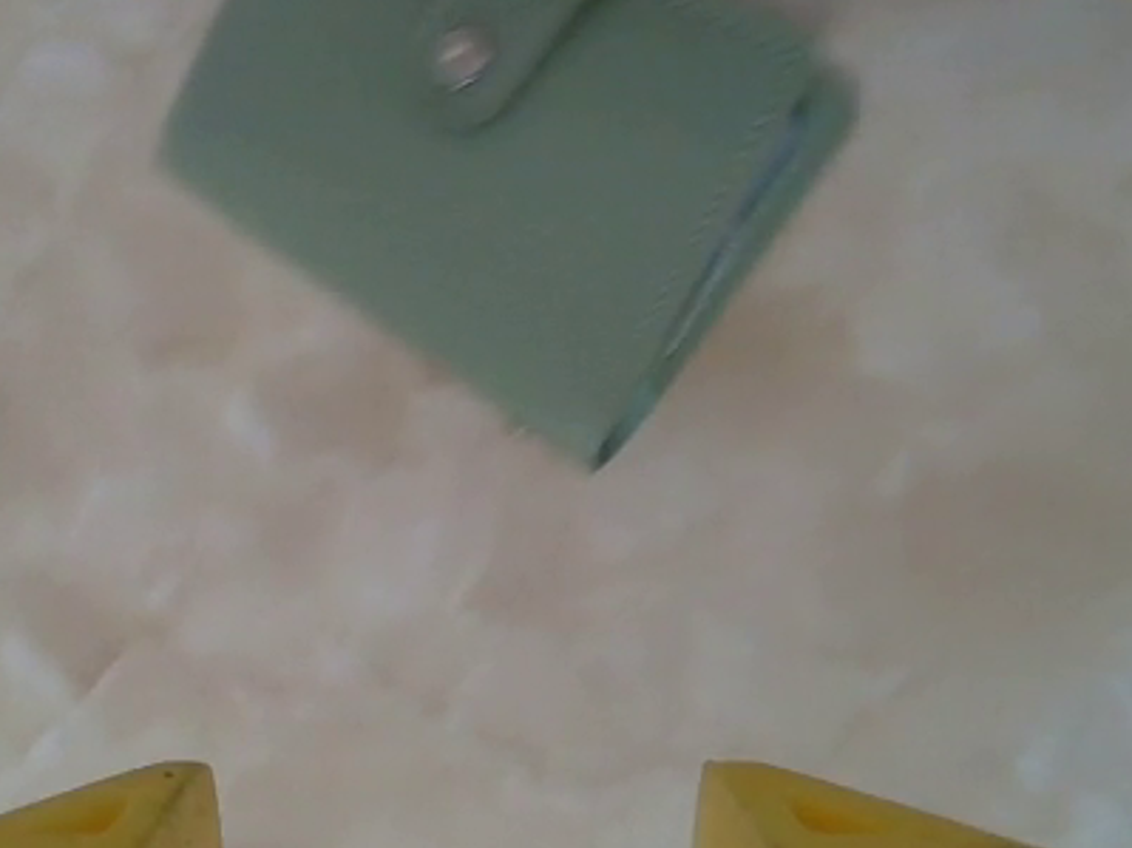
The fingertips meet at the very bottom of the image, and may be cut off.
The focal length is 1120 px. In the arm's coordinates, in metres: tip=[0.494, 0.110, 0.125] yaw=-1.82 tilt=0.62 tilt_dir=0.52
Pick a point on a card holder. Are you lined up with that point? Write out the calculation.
Card holder: pixel (509, 129)
Where the gripper would land if it went straight down: (738, 586)
Gap right in the image ≈ -0.034 m
Gap up in the image ≈ 0.078 m
Image right, in the arm's axes = (cos(yaw), sin(yaw)) = (cos(-1.82), sin(-1.82)) = (-0.247, -0.969)
Image up, in the arm's axes = (-sin(yaw), cos(yaw)) = (0.969, -0.247)
Move = gap right × image right + gap up × image up = -0.034 × (-0.247, -0.969) + 0.078 × (0.969, -0.247) = (0.084, 0.014) m
Goal = tip + move = (0.494, 0.110) + (0.084, 0.014) = (0.578, 0.124) m
Distance to move = √(0.084² + 0.014²) = 0.085 m
Lined up (within 0.02 m)? 0.085 ≥ 0.02, so no
